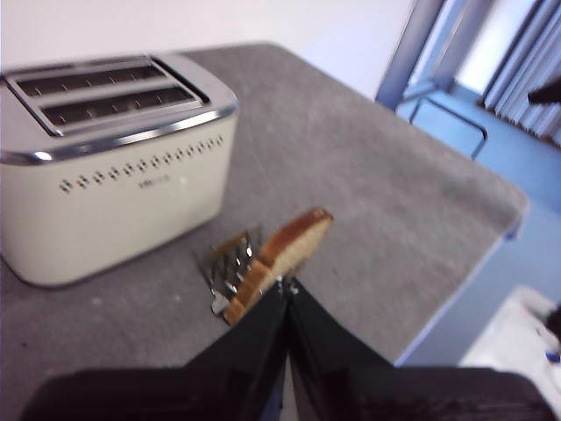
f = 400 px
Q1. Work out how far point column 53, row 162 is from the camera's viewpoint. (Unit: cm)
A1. About 30.7 centimetres.

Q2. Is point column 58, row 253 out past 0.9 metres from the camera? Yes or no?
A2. no

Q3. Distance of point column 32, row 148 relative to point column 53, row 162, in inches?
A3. Roughly 0.7 inches in a straight line.

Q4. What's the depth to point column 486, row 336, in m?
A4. It's about 0.508 metres away.

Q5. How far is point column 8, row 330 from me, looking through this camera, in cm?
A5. Around 37.3 centimetres.

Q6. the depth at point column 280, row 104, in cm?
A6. The camera is 84.6 centimetres from point column 280, row 104.

